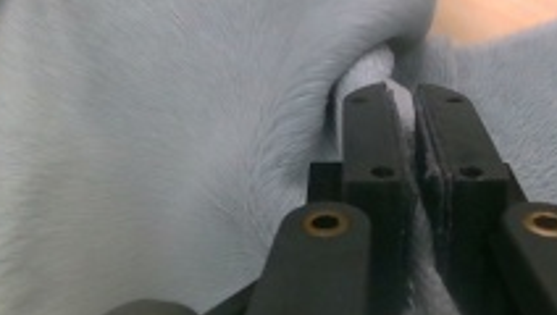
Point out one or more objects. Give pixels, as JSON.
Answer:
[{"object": "towel", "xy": [387, 61]}]

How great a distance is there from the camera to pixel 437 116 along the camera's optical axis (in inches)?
3.90

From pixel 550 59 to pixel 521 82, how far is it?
2.1 centimetres

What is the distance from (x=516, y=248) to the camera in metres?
0.067

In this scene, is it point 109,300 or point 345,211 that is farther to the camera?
point 109,300

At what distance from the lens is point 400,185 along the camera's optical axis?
8.0cm

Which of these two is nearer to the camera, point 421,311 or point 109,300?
point 421,311

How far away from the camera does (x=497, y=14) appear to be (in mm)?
291

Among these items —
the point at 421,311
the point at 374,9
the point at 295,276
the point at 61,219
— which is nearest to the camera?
the point at 295,276

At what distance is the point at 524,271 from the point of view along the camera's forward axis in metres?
0.064

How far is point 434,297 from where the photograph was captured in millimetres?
89

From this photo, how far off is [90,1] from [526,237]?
25.8 cm

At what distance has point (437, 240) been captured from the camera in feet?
0.285

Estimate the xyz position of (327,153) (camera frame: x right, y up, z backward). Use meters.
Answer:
(0.014, 0.001, -0.164)

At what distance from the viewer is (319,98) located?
163 mm

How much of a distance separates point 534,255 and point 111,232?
200 mm

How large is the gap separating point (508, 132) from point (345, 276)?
193 mm

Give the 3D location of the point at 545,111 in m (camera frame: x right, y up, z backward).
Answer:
(0.115, 0.019, -0.234)
